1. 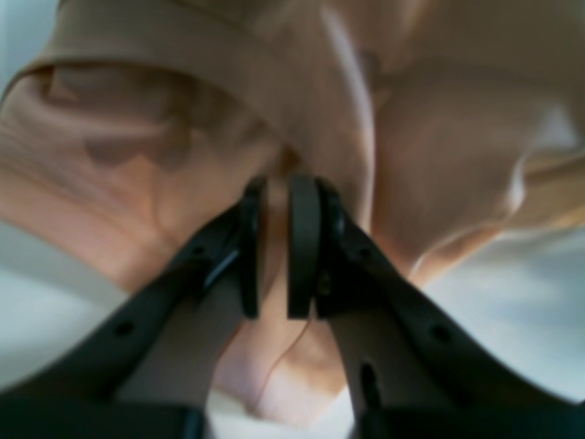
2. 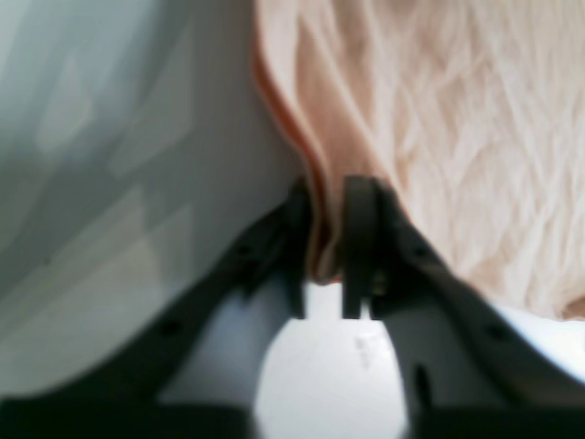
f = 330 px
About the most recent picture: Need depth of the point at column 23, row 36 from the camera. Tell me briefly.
Approximately 8.8 cm.
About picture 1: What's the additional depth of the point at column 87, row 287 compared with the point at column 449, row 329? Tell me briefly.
Something like 10.7 cm.
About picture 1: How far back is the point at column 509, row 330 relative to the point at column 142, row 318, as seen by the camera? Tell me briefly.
Roughly 9.6 cm.
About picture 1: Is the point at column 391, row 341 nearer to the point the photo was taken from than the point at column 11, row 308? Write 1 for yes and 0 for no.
1
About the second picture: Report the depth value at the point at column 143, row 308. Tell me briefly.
The depth is 9.9 cm.
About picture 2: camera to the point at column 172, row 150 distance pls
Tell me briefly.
I'd estimate 10.5 cm.
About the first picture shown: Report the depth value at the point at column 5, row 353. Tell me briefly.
About 17.9 cm from the camera.
